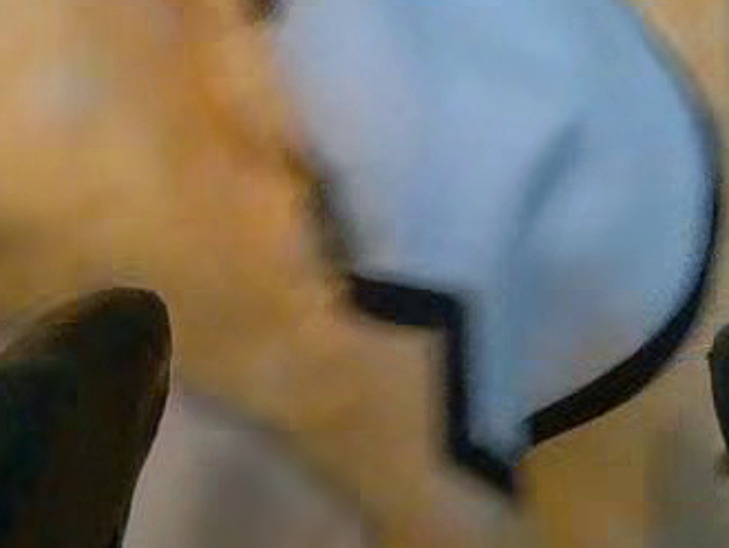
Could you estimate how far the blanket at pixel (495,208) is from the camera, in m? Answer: 0.129 m.
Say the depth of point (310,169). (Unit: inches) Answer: 4.8 in.
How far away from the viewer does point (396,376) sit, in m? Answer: 0.129 m.
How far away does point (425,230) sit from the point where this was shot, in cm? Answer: 12.5 cm.
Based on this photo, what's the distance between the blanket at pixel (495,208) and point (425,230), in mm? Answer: 12 mm.
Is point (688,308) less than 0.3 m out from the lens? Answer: Yes.
